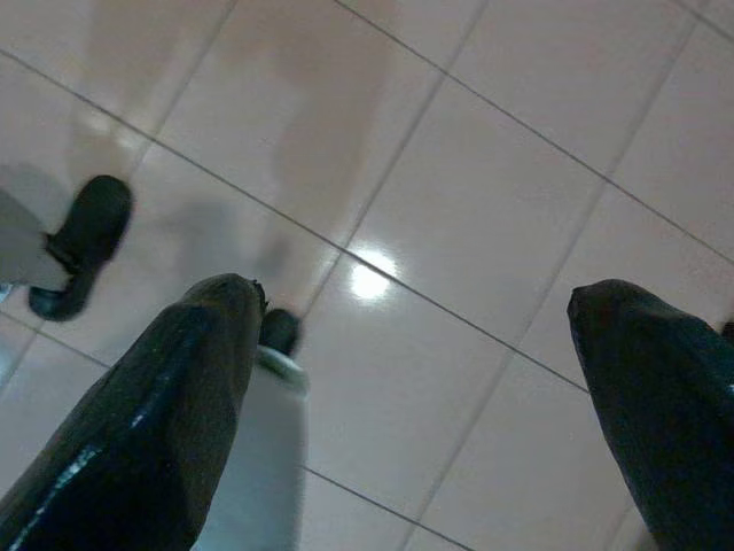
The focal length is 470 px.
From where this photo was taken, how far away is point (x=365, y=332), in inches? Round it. 26 in
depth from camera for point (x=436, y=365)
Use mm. 673 mm
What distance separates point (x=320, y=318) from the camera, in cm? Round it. 64 cm
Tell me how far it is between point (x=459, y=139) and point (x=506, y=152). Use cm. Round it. 7 cm
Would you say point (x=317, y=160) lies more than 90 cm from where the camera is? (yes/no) no
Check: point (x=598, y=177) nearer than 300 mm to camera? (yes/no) no
